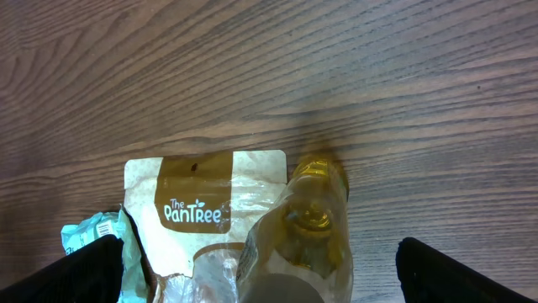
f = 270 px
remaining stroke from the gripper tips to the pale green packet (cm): 12.6
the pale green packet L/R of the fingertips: left
